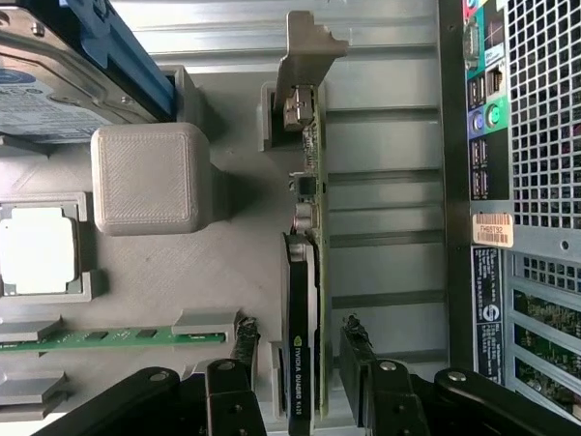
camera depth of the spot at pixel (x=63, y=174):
22.9 cm
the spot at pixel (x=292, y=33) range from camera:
11.5 cm
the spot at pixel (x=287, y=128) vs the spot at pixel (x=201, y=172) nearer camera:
the spot at pixel (x=201, y=172)
